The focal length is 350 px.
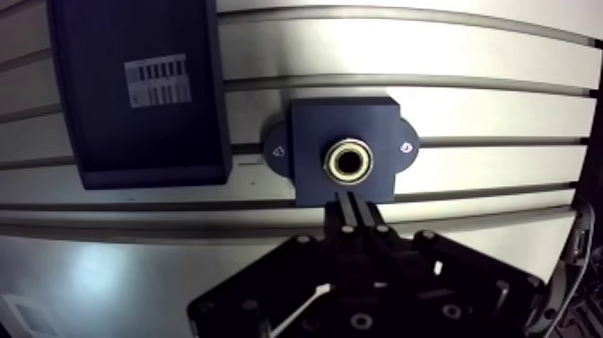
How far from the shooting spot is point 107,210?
29.4 centimetres

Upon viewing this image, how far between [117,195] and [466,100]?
0.31m

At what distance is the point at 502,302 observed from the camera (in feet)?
0.32

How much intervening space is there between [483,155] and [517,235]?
10.1cm

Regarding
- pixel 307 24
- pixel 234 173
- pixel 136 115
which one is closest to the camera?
pixel 307 24

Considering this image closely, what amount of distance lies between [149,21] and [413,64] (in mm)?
194

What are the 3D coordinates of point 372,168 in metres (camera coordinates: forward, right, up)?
(0.242, 0.060, 0.003)

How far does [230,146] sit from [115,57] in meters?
0.11

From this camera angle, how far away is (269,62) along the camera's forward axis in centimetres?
23.5

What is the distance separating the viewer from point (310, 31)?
22.5cm

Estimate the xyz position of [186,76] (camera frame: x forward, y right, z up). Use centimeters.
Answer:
(23.3, -7.3, 6.9)

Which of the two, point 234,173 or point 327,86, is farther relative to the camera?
point 234,173

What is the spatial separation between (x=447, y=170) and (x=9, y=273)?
520 millimetres

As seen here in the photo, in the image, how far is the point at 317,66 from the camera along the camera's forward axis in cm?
23.5

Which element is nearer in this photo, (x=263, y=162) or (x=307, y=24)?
(x=307, y=24)

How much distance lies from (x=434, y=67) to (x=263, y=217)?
18.5 centimetres

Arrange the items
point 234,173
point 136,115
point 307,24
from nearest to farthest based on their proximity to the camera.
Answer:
point 307,24, point 136,115, point 234,173

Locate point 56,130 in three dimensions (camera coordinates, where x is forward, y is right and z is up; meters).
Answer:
(0.258, -0.208, 0.037)

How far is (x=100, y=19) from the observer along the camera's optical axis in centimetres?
21.3

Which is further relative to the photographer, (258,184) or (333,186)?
(258,184)

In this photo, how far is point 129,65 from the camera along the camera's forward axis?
0.750ft

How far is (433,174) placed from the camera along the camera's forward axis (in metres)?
0.27

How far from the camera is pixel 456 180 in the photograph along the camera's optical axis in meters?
0.27
